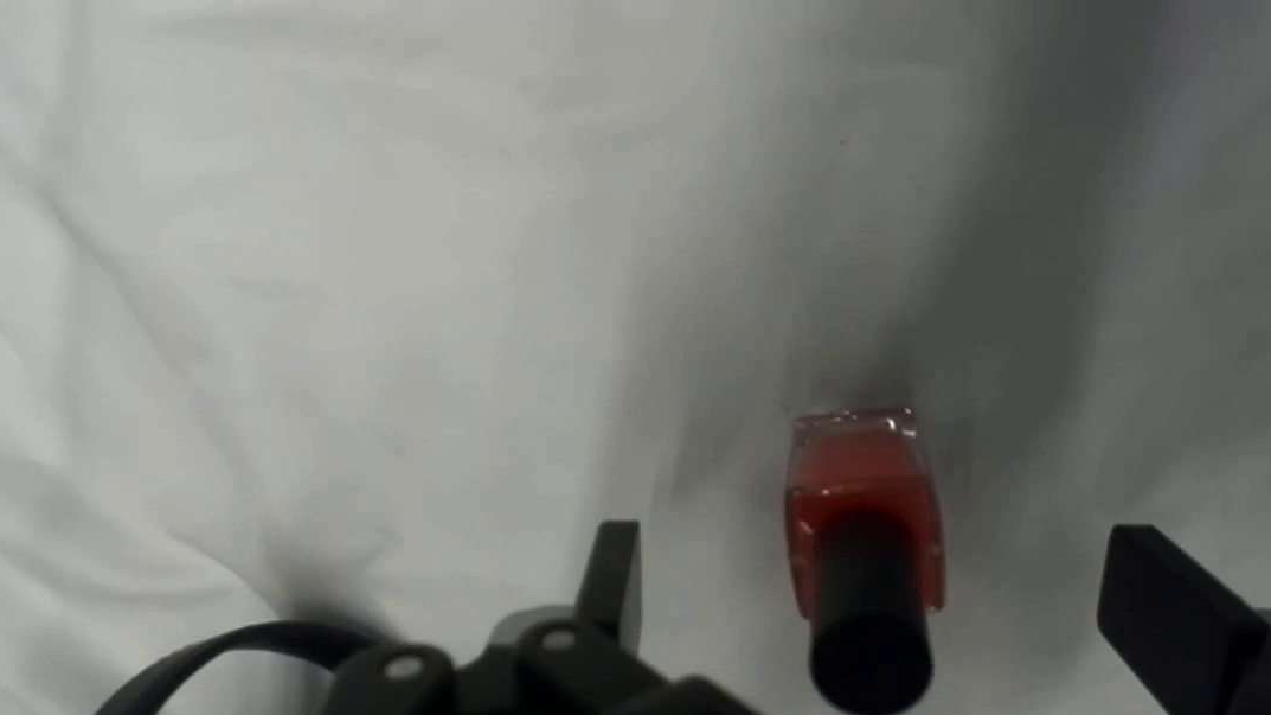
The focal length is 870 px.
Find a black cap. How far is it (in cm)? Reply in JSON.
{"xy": [873, 659], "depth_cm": 12.3}
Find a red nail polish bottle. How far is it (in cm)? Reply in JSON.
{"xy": [862, 502], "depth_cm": 15.3}
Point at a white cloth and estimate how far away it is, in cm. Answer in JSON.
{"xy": [425, 270], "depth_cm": 19.3}
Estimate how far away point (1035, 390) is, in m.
0.184
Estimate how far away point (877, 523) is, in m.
0.148
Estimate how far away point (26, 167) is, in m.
0.197
